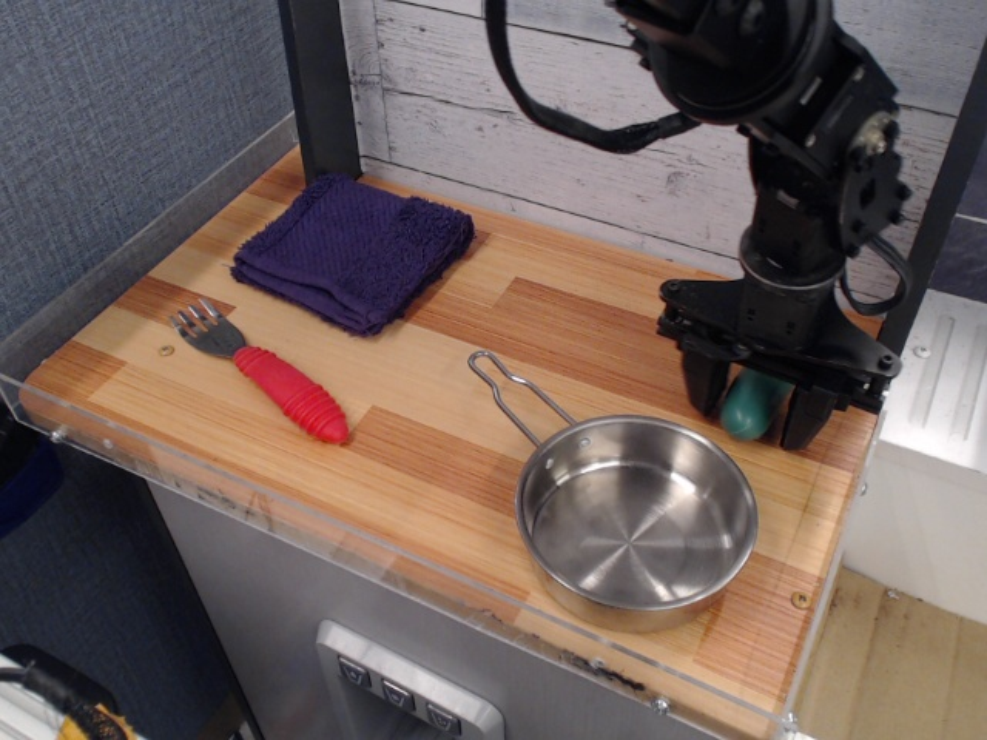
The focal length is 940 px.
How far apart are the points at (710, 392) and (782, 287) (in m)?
0.10
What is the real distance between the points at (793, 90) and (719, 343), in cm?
18.2
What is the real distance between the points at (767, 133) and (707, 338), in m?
0.15
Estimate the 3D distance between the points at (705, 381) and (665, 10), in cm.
22.9
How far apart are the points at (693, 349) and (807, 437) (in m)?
0.07
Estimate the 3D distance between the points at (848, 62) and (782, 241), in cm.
8.2
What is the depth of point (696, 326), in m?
0.42
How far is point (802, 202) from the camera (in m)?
0.33
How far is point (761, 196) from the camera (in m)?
0.34
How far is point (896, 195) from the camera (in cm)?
34.0
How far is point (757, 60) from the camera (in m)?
0.24
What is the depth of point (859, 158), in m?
0.30
